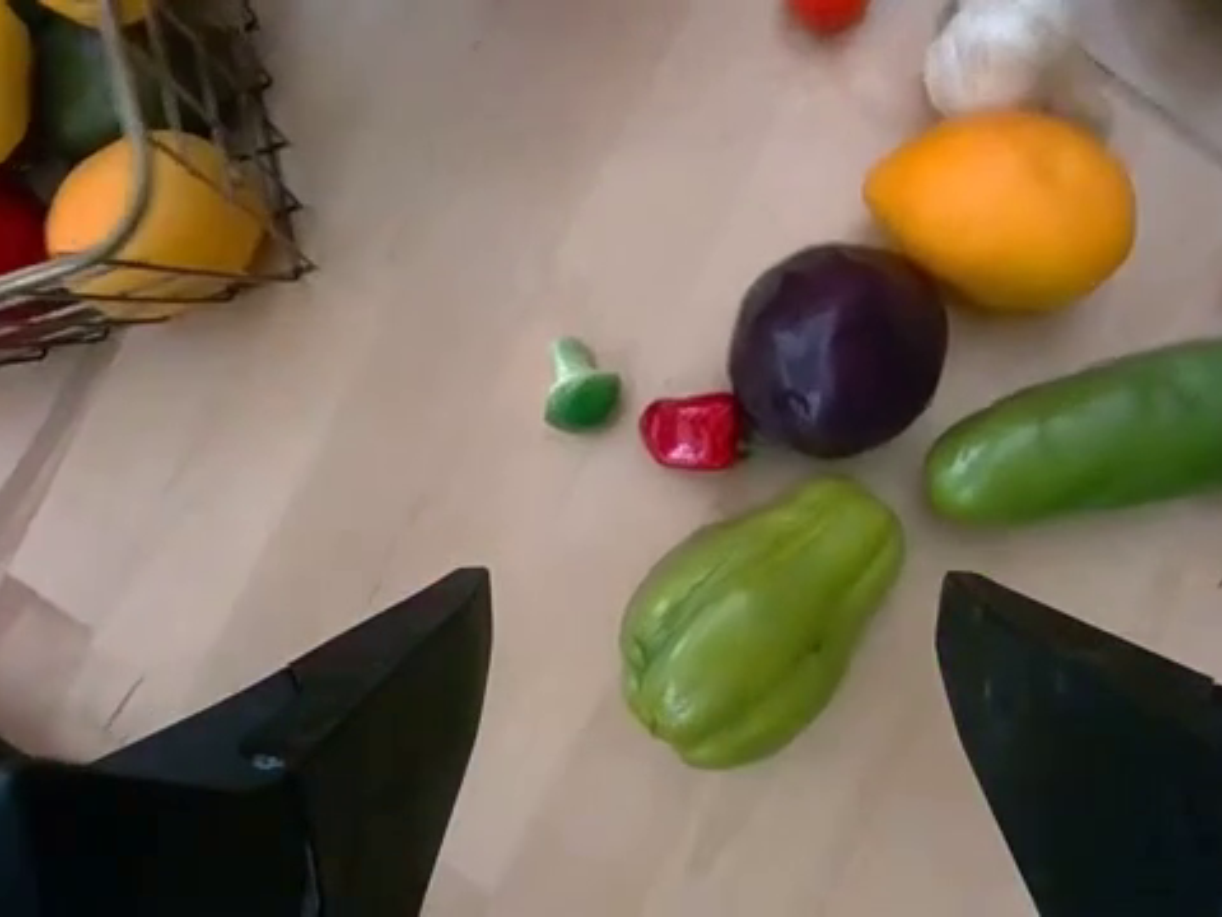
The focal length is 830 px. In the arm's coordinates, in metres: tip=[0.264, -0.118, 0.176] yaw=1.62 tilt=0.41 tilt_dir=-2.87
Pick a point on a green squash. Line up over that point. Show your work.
Green squash: pixel (759, 620)
Where the gripper would land: (692, 553)
Gap right in the image ≈ 0.019 m
Gap up in the image ≈ -0.019 m
Image right, in the arm's axes = (cos(yaw), sin(yaw)) = (cos(1.62), sin(1.62)) = (-0.049, 0.999)
Image up, in the arm's axes = (-sin(yaw), cos(yaw)) = (-0.999, -0.049)
Move = gap right × image right + gap up × image up = 0.019 × (-0.049, 0.999) + (-0.019) × (-0.999, -0.049) = (0.018, 0.020) m
New position = tip + move = (0.264, -0.118) + (0.018, 0.020) = (0.282, -0.098) m
Distance to move = √(0.018² + 0.020²) = 0.027 m
Already lined up (within 0.02 m)? 0.027 ≥ 0.02, so no
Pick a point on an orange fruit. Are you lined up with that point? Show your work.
Orange fruit: pixel (1004, 210)
Where the gripper would land: (692, 553)
Gap right in the image ≈ 0.090 m
Gap up in the image ≈ 0.099 m
Image right, in the arm's axes = (cos(yaw), sin(yaw)) = (cos(1.62), sin(1.62)) = (-0.049, 0.999)
Image up, in the arm's axes = (-sin(yaw), cos(yaw)) = (-0.999, -0.049)
Move = gap right × image right + gap up × image up = 0.090 × (-0.049, 0.999) + 0.099 × (-0.999, -0.049) = (-0.103, 0.085) m
New position = tip + move = (0.264, -0.118) + (-0.103, 0.085) = (0.161, -0.033) m
Distance to move = √((-0.103)² + 0.085²) = 0.134 m
Lined up (within 0.02 m)? 0.134 ≥ 0.02, so no
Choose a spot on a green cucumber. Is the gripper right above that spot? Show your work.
Green cucumber: pixel (1182, 424)
Where the gripper would land: (692, 553)
Gap right in the image ≈ 0.142 m
Gap up in the image ≈ 0.038 m
Image right, in the arm's axes = (cos(yaw), sin(yaw)) = (cos(1.62), sin(1.62)) = (-0.049, 0.999)
Image up, in the arm's axes = (-sin(yaw), cos(yaw)) = (-0.999, -0.049)
Move = gap right × image right + gap up × image up = 0.142 × (-0.049, 0.999) + 0.038 × (-0.999, -0.049) = (-0.045, 0.140) m
New position = tip + move = (0.264, -0.118) + (-0.045, 0.140) = (0.219, 0.022) m
Distance to move = √((-0.045)² + 0.140²) = 0.147 m
Lined up (within 0.02 m)? 0.147 ≥ 0.02, so no
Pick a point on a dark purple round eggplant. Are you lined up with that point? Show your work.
Dark purple round eggplant: pixel (836, 345)
Where the gripper would land: (692, 553)
Gap right in the image ≈ 0.042 m
Gap up in the image ≈ 0.061 m
Image right, in the arm's axes = (cos(yaw), sin(yaw)) = (cos(1.62), sin(1.62)) = (-0.049, 0.999)
Image up, in the arm's axes = (-sin(yaw), cos(yaw)) = (-0.999, -0.049)
Move = gap right × image right + gap up × image up = 0.042 × (-0.049, 0.999) + 0.061 × (-0.999, -0.049) = (-0.063, 0.039) m
New position = tip + move = (0.264, -0.118) + (-0.063, 0.039) = (0.201, -0.079) m
Distance to move = √((-0.063)² + 0.039²) = 0.074 m
Lined up (within 0.02 m)? 0.074 ≥ 0.02, so no
